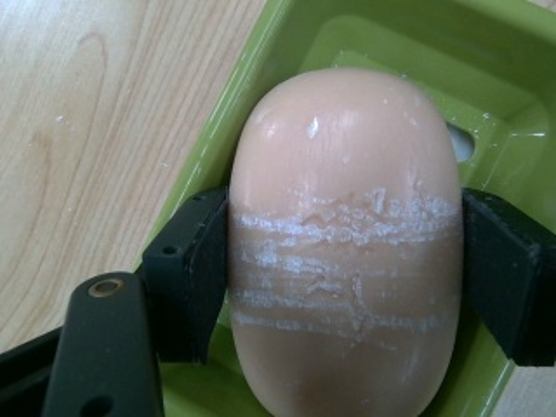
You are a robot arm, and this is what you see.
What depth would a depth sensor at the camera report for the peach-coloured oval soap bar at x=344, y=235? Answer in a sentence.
I'd estimate 2.9 inches.

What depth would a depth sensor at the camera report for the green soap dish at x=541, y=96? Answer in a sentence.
I'd estimate 4.1 inches.

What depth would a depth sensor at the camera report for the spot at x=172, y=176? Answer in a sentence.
I'd estimate 5.4 inches.

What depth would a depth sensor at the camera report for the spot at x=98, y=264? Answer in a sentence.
I'd estimate 5.5 inches.

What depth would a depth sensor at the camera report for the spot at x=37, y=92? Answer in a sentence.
I'd estimate 5.7 inches.

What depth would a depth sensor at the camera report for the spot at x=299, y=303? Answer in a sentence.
I'd estimate 3.0 inches.

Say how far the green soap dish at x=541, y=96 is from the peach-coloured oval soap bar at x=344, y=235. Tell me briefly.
~3.1 inches

